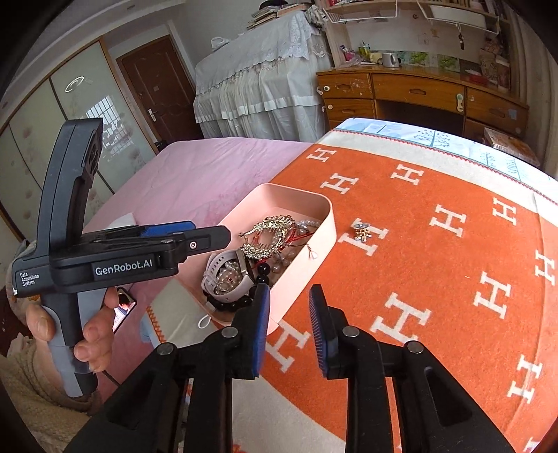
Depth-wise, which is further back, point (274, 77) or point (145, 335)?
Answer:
Point (274, 77)
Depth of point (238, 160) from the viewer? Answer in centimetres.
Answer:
About 81 cm
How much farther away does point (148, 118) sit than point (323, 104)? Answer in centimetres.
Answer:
About 102 cm
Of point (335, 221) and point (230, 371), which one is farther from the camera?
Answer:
Point (335, 221)
